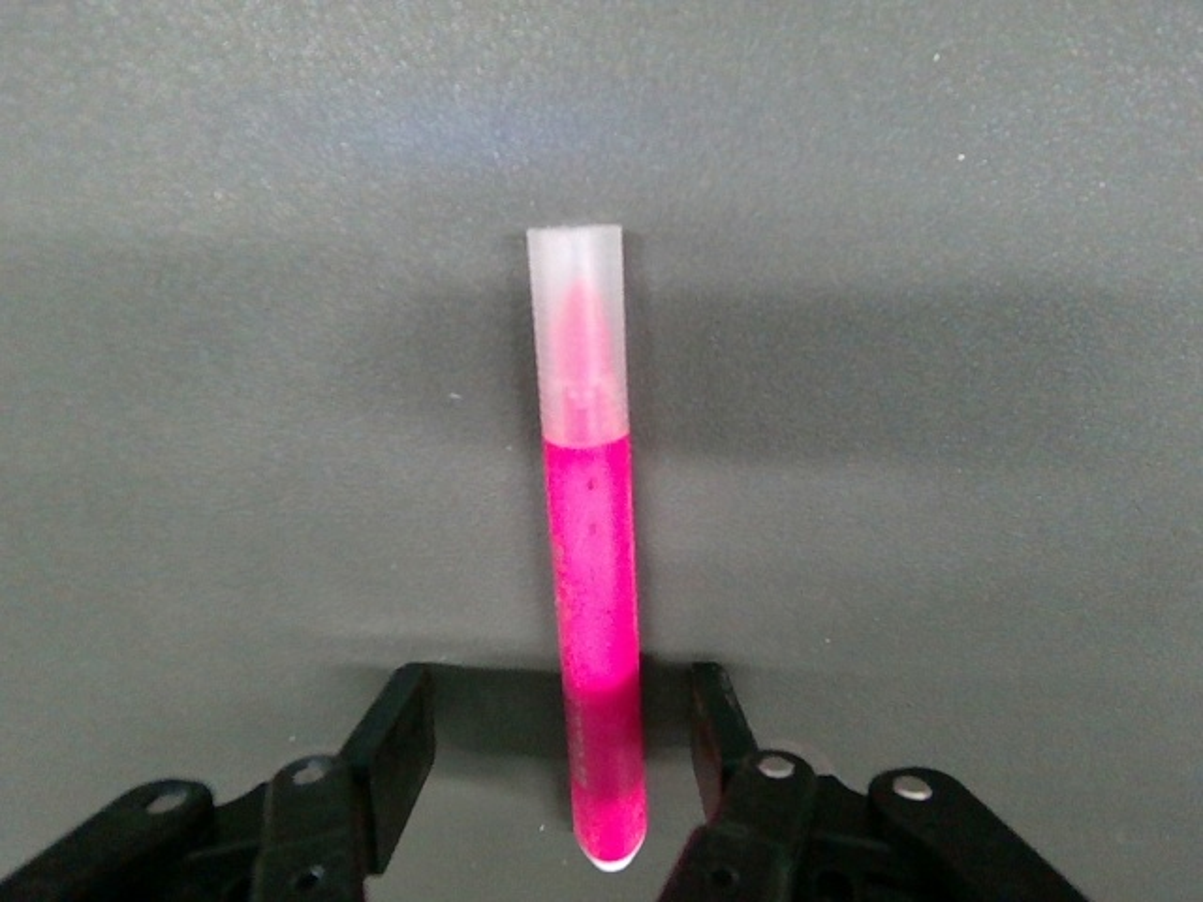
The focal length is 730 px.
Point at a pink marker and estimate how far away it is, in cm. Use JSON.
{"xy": [574, 262], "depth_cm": 11.9}
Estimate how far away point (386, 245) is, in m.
0.127
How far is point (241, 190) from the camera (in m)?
0.125
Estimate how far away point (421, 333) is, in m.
0.132
